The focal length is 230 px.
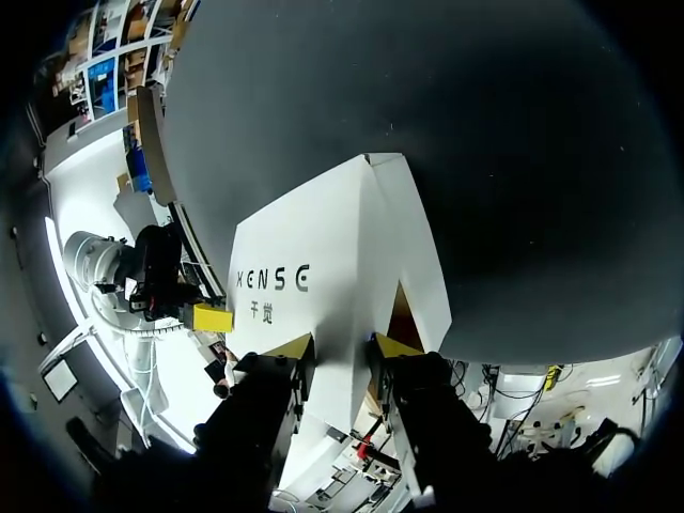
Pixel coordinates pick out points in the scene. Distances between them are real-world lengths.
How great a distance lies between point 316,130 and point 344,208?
10.0 cm

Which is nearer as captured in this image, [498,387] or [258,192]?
[258,192]

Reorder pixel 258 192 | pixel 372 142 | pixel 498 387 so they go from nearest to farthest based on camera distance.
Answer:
pixel 372 142
pixel 258 192
pixel 498 387

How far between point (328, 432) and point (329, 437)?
157 millimetres

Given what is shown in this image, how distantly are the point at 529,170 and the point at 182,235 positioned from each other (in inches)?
57.36

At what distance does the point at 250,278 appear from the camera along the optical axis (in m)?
0.185

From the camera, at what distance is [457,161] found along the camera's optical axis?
0.115m

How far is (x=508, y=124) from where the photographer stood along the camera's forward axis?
0.274 feet

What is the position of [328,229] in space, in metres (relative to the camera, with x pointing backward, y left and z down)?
(-0.121, 0.009, -0.015)

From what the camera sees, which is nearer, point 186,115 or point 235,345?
point 235,345

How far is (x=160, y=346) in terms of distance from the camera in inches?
87.33

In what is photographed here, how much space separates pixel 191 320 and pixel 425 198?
0.731 feet

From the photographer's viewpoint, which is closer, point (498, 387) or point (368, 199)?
point (368, 199)

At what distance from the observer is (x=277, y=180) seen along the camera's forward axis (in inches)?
9.02

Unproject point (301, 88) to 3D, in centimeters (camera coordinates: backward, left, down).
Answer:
(-15.2, 3.7, -14.6)

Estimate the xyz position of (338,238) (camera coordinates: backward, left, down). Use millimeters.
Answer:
(-115, 3, -9)

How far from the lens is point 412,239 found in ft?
0.419

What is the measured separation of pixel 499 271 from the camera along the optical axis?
0.125 meters

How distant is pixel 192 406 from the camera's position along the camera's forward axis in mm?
2200

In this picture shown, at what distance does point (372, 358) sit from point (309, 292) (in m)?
0.050

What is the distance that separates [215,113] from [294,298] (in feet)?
1.048

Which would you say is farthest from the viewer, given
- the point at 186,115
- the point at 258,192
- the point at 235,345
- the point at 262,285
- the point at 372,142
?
the point at 186,115

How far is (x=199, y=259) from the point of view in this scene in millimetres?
1145
